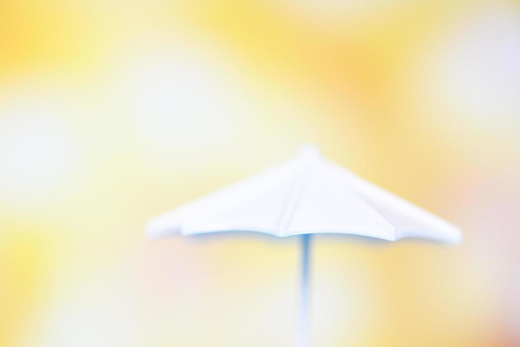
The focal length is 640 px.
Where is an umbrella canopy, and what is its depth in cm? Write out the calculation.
Pixel: (304, 205)
Edge pixels: (149, 223), (459, 230)
Span in the image = sqrt((459 - 149)**2 + (230 - 223)**2) = 310 px
Physical span ~ 5.0 cm
Depth = focal length * physical span / span in the image = 640 * 5.0 / 310 = 10.3 cm
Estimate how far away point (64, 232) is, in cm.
13.5
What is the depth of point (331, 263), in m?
0.14
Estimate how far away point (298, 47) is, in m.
0.14
